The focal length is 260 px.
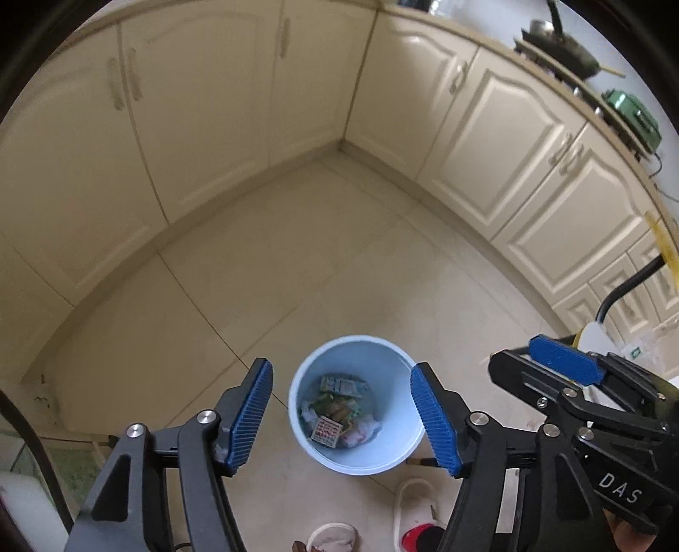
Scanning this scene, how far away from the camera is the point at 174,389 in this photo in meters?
0.595

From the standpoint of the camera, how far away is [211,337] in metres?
0.688

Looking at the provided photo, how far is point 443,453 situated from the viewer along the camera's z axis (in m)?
0.076

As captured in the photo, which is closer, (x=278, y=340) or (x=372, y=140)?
(x=278, y=340)

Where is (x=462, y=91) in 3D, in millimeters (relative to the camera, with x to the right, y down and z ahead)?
(418, -714, 669)

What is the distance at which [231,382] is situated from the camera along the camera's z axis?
64.4 cm

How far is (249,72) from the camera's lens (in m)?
0.484

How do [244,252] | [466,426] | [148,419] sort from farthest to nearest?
[244,252]
[148,419]
[466,426]

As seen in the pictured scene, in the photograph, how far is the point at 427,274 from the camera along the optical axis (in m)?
0.963

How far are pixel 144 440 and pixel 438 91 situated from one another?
1.108 m

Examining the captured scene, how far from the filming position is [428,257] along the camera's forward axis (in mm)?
1002

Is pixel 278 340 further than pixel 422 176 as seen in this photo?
No

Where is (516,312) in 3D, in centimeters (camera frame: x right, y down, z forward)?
(73.1, 5.2, 97.6)

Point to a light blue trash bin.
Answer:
(309,382)

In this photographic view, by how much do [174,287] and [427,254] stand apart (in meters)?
0.889

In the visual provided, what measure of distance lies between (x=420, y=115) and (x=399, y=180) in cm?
34.1

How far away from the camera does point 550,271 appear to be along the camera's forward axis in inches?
34.32

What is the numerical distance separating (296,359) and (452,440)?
0.688 meters
